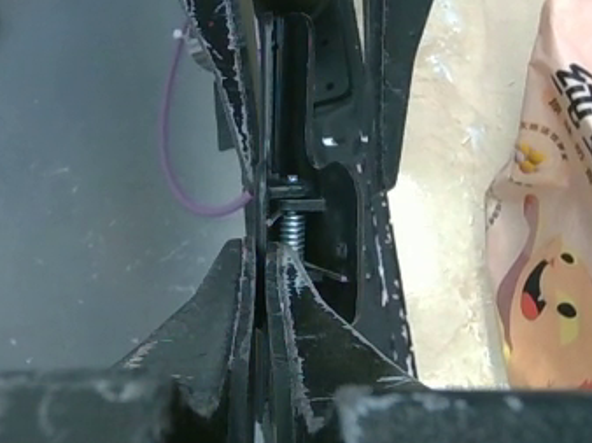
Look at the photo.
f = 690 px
the point at (188, 359) further from lens than the point at (142, 93)
(yes/no)
no
depth from camera for the point at (69, 63)
Give it in centimetres. Roughly is fine. Don't use digits.
sixty-five centimetres
Please compare the point at (2, 91) and the point at (410, 133) and say which is nearer to the camera.
the point at (410, 133)
Give me the depth of the point at (56, 212). Give it in centimetres. Roughly is fine. Don't use digits.
sixty-one centimetres
Quick one: depth of the point at (133, 189), in centimetres? Roughly is fine. Don't use digits.
fifty-eight centimetres
What's the length of the vector from the point at (133, 189) to the point at (56, 212), in centimetres? Roughly is fine. Don't use digits.
eight centimetres
